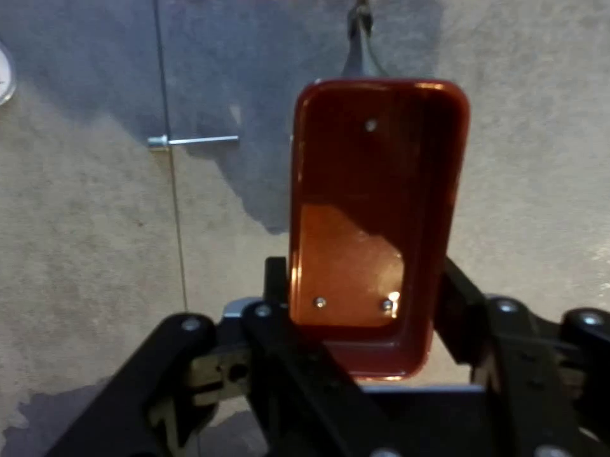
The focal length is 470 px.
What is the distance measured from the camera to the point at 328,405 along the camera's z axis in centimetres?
8.3

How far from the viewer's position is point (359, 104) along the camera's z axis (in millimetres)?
131

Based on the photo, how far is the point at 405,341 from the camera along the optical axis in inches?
6.51

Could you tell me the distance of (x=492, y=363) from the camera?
99 millimetres

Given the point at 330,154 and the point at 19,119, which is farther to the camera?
the point at 19,119

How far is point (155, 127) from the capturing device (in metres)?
0.199

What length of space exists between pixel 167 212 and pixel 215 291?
0.150ft

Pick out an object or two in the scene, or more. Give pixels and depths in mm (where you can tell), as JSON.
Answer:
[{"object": "red cart", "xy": [378, 204], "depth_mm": 143}, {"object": "thin handle", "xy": [363, 37]}]

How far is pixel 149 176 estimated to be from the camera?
0.677ft

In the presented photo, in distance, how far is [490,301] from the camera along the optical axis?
130 mm

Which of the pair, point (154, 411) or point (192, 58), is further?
point (192, 58)

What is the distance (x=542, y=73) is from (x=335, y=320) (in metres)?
0.134

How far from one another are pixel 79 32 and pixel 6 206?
0.088m

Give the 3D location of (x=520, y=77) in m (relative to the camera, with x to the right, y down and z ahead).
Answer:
(0.088, -0.062, 0.200)

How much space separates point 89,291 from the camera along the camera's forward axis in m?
0.225

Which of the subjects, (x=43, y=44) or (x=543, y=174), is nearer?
(x=43, y=44)

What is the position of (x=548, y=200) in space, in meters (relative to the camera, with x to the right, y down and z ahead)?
(0.109, -0.013, 0.219)

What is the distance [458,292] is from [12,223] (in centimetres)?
19.7
